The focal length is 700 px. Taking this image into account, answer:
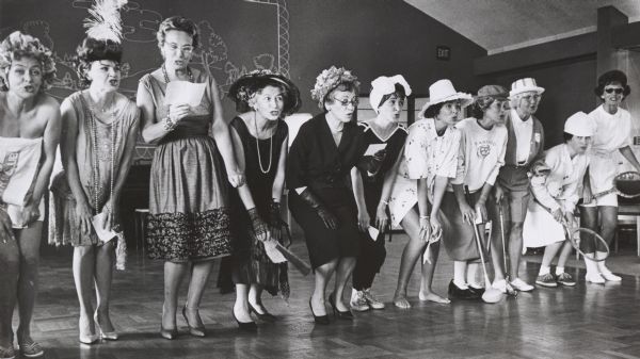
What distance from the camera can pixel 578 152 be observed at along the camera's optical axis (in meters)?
5.51

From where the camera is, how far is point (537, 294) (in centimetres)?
505

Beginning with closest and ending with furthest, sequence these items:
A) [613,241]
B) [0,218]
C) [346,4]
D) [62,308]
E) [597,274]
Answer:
[0,218], [62,308], [597,274], [613,241], [346,4]

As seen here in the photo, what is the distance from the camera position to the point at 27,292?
10.8 feet

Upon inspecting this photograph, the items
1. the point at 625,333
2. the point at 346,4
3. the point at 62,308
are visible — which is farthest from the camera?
the point at 346,4

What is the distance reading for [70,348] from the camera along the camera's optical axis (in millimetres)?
3479

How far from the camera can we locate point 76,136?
346 centimetres

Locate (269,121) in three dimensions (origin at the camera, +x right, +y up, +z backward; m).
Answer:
(-0.29, 0.33, -4.01)

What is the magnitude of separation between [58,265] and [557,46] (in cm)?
737

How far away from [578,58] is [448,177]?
21.3 ft

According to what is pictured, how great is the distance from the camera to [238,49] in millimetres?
10031

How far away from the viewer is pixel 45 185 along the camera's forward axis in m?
3.29

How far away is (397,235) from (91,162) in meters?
7.37

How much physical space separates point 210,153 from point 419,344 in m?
1.43

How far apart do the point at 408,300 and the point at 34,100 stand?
8.60 feet

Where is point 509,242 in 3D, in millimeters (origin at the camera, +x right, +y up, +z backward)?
(1419, -472, -5270)

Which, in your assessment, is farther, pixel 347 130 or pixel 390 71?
pixel 390 71

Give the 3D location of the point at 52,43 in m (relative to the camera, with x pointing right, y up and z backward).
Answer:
(-3.35, 1.71, -8.81)

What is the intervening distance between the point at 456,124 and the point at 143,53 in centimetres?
561

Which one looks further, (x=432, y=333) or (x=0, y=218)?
(x=432, y=333)

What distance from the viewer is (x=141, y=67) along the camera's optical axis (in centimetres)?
928

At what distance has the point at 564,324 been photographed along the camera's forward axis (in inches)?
156

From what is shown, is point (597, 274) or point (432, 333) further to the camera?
point (597, 274)
